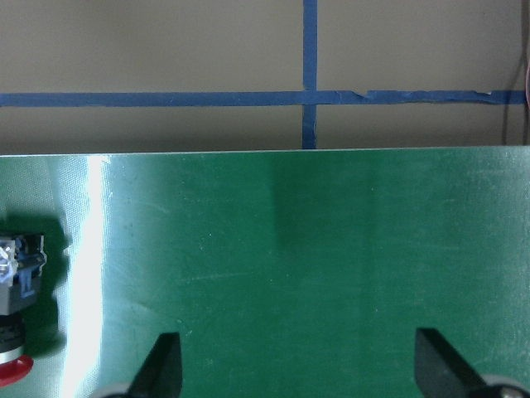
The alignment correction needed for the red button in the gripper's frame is 154 mm left and 45 mm down.
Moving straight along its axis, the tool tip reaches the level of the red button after 50 mm.
